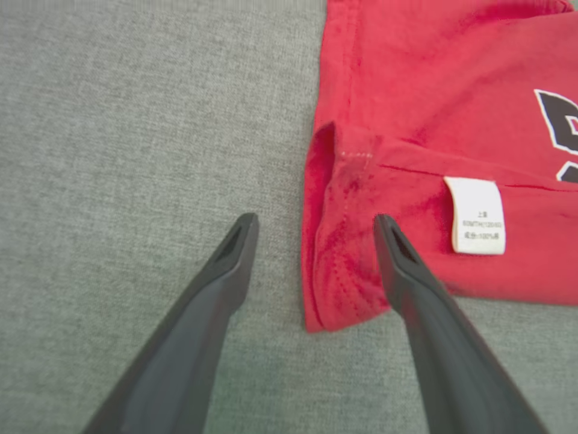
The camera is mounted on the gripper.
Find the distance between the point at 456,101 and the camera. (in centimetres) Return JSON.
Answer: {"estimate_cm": 14.7}
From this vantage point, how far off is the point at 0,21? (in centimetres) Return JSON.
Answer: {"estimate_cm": 11.3}
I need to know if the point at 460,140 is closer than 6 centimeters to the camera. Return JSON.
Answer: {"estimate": false}
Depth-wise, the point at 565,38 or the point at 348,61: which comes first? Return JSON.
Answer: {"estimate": "point at 348,61"}
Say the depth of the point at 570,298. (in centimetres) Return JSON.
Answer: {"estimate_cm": 13.1}
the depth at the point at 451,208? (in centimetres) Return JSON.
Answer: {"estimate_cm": 12.6}
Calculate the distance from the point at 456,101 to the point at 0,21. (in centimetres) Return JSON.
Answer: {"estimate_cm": 20.6}
